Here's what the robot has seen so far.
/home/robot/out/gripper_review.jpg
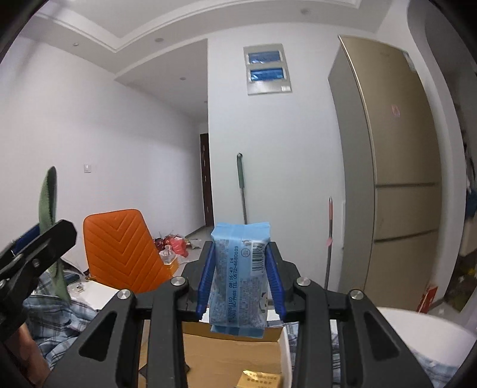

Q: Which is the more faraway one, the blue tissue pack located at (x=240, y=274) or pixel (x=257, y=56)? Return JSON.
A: {"result": "pixel (x=257, y=56)"}
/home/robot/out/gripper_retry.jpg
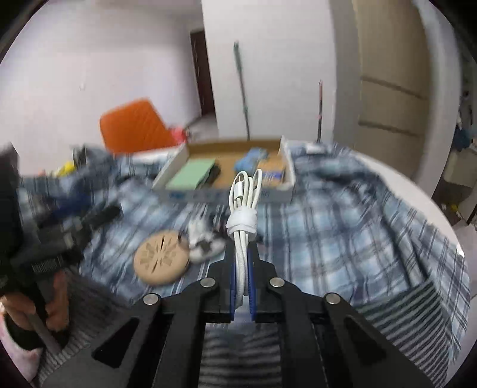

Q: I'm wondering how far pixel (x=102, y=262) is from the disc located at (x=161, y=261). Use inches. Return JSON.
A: {"result_in": 4.6}
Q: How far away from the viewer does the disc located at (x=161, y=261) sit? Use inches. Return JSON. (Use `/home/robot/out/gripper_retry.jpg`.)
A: {"result_in": 8.2}
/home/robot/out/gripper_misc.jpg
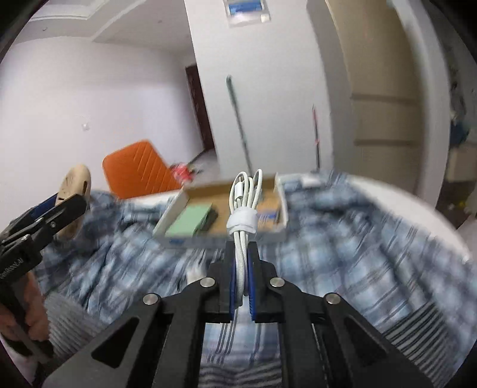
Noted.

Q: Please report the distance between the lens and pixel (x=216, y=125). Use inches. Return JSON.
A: {"result_in": 54.6}
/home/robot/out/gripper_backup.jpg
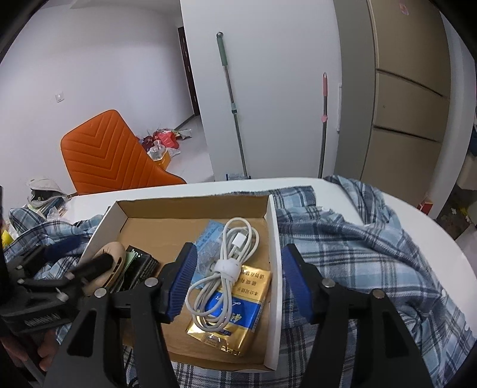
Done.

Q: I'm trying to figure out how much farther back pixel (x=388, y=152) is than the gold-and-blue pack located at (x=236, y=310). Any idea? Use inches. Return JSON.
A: {"result_in": 18.5}
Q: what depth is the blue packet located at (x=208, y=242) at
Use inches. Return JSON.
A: {"result_in": 7.4}
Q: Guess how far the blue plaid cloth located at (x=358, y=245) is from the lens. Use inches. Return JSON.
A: {"result_in": 6.1}
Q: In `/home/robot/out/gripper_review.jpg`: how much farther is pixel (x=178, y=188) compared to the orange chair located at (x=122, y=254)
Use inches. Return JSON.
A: {"result_in": 98.2}
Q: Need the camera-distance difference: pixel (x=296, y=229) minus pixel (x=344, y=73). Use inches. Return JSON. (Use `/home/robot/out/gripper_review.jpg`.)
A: {"result_in": 20.2}
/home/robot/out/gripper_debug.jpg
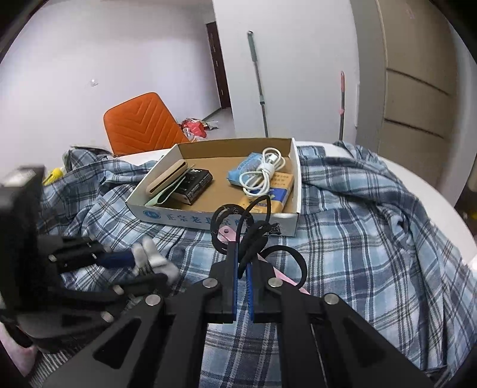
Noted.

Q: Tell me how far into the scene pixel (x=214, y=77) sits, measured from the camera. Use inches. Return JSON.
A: {"result_in": 133.8}
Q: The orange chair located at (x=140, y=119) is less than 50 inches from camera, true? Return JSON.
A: {"result": true}
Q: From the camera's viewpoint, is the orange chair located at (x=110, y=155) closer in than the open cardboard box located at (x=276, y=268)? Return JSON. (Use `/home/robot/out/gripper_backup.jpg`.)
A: {"result": false}
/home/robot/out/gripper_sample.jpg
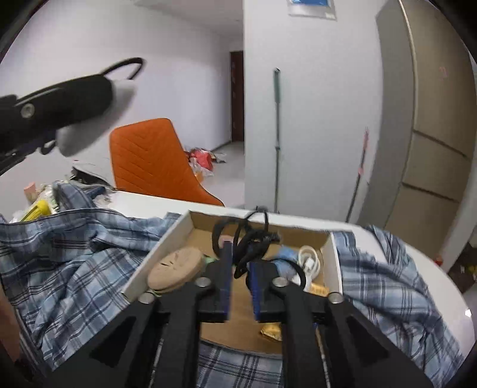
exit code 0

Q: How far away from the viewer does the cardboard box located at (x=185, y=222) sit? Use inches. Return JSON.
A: {"result_in": 11.7}
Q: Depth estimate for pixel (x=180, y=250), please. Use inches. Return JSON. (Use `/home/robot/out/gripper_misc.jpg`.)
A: {"result_in": 12.7}
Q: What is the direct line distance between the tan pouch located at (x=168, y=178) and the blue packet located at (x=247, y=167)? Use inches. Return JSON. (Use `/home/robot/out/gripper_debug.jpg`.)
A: {"result_in": 4.6}
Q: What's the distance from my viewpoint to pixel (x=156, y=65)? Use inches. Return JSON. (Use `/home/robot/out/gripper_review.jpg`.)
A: {"result_in": 61.3}
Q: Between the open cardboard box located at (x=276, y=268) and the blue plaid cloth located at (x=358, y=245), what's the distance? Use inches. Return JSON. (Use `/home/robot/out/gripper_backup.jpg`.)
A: {"result_in": 3.6}
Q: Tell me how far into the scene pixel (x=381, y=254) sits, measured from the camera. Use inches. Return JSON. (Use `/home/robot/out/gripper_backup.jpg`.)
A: {"result_in": 5.3}
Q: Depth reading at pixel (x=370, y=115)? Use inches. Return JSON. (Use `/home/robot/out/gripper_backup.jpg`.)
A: {"result_in": 22.7}
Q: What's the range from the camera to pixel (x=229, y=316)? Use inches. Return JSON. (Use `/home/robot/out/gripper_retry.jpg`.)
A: {"result_in": 2.6}
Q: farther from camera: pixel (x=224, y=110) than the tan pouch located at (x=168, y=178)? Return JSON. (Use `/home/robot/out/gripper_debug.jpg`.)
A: {"result": true}
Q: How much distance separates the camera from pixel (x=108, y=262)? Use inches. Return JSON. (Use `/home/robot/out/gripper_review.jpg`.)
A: {"result_in": 26.5}
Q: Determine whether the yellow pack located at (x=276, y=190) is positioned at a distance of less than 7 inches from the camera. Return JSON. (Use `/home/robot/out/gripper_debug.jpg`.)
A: {"result": false}
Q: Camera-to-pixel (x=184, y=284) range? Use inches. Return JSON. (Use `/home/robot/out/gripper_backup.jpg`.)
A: {"result_in": 3.6}
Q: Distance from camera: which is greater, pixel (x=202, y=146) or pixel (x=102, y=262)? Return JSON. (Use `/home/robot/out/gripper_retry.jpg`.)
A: {"result": "pixel (x=202, y=146)"}
